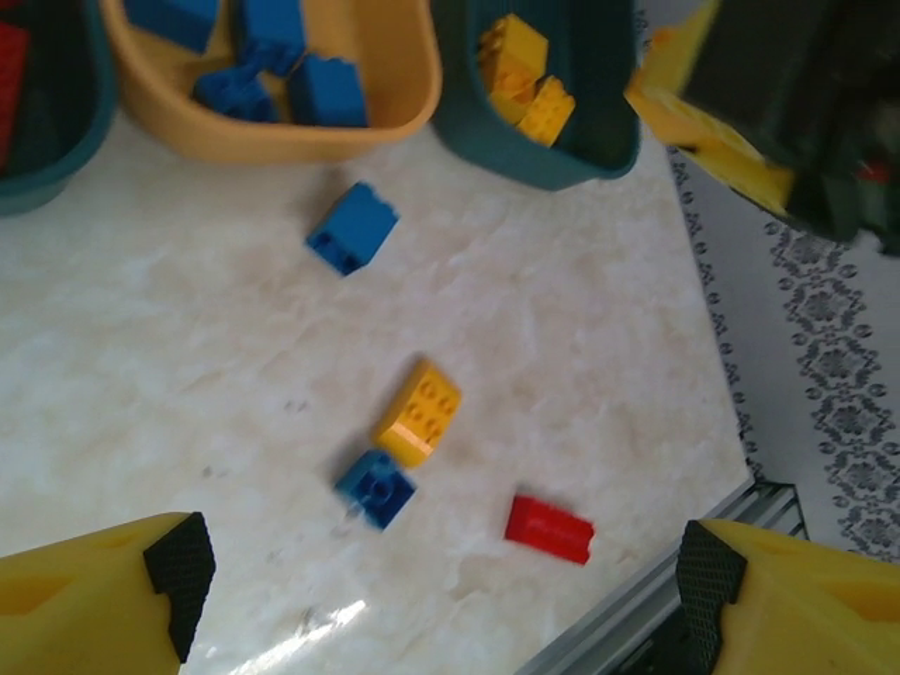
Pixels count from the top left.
If your gaze crosses the photo side to side and lands on the yellow lego at (411, 429) later than the blue brick at (191, 28), which edge is it heading toward, right or left?

Right.

Does a tool sliding straight from the yellow lego at (411, 429) to the blue brick at (191, 28) move toward the image's right edge?

No.

